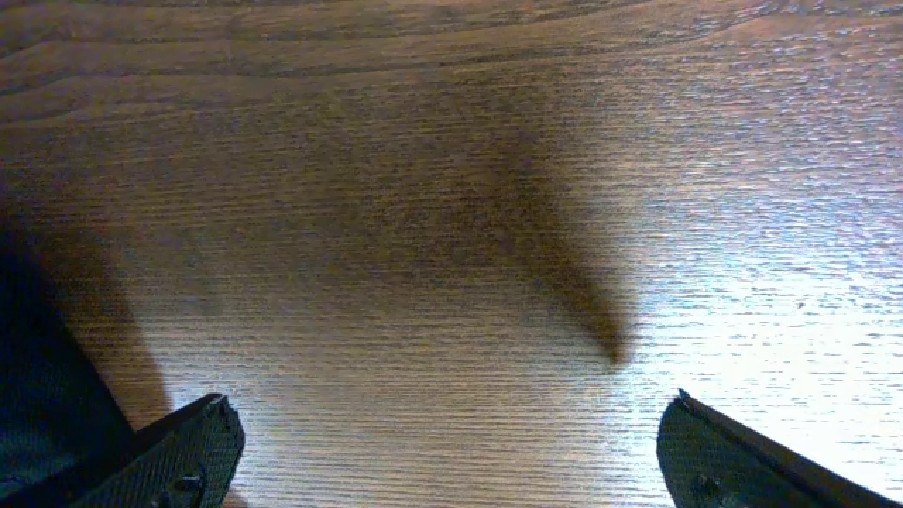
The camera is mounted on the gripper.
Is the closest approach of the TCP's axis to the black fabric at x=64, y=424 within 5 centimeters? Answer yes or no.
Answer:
no
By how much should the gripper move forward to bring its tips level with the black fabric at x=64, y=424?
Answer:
3 centimeters
